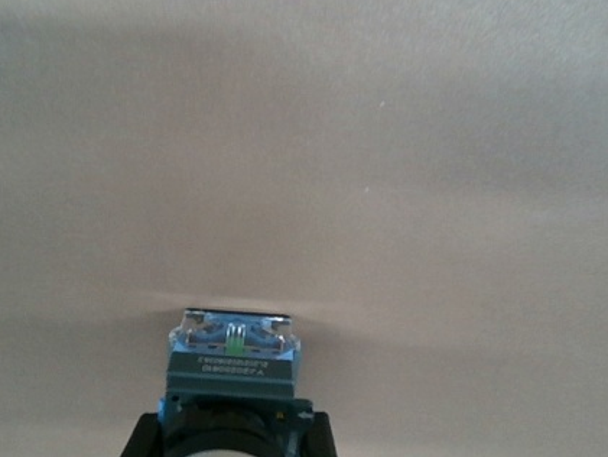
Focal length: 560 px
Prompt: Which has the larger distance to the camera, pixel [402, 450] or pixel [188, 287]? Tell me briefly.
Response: Looks like pixel [402, 450].

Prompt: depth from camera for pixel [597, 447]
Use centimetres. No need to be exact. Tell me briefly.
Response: I'd say 20 centimeters.

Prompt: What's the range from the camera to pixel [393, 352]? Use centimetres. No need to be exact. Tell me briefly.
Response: Pixel [393, 352] sits about 18 centimeters away.

